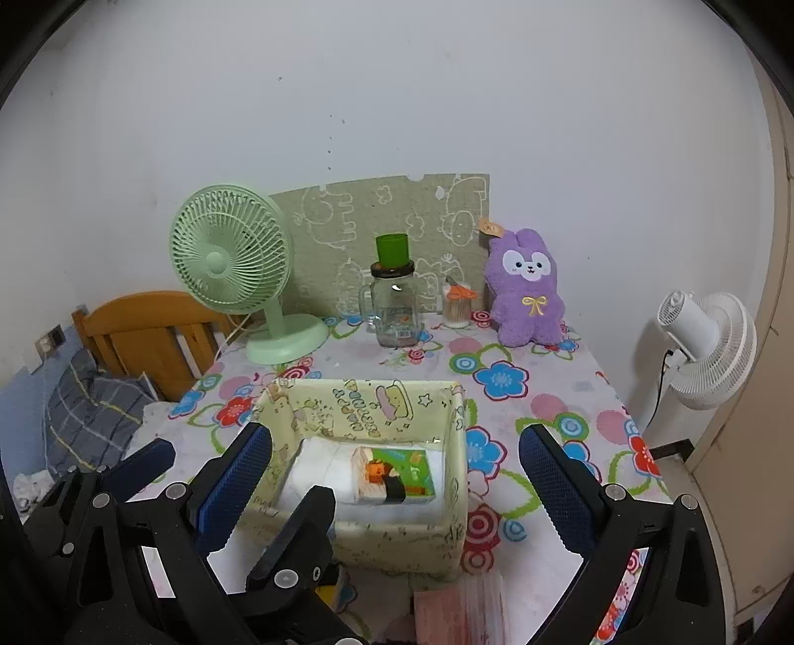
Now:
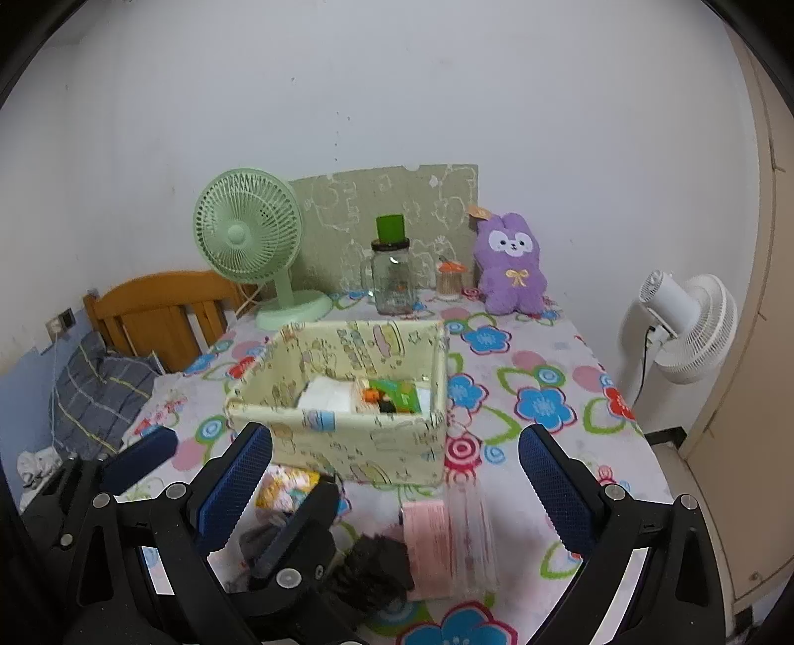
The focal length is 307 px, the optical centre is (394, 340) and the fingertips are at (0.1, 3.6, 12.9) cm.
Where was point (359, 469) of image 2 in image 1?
[365, 561]
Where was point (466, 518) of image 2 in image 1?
[484, 610]
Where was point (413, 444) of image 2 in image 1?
[427, 550]
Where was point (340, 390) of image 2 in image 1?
[339, 458]
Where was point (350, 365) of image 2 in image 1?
[349, 426]
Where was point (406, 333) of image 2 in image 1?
[415, 395]
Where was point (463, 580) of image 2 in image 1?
out of view
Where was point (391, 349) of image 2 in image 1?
[398, 411]
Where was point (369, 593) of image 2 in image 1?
out of view
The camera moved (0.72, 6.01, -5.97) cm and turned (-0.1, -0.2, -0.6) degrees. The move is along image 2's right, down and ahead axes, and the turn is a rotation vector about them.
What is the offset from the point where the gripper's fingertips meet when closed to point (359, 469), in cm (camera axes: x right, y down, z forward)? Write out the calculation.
Match in image 1: (365, 561)
Lens distortion: too large to triangulate
Estimated depth ~ 25.6 cm
Right of the camera ~ -3.2 cm
Down from the camera ~ 11.6 cm
From the fingertips = (right, down, depth) - fingertips = (-3.2, 11.6, 25.6) - (0.1, 3.6, 12.9) = (-3.3, 8.0, 12.7) cm
Would the fingertips close on that exact spot? no
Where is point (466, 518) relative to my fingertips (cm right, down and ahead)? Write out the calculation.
Match in image 1: (484, 610)
Lens distortion: too large to triangulate
Estimated depth ~ 20.7 cm
Right of the camera ~ 5.7 cm
Down from the camera ~ 14.0 cm
From the fingertips = (right, down, depth) - fingertips = (5.7, 14.0, 20.7) - (0.1, 3.6, 12.9) = (5.6, 10.4, 7.8) cm
Would the fingertips close on that exact spot? no
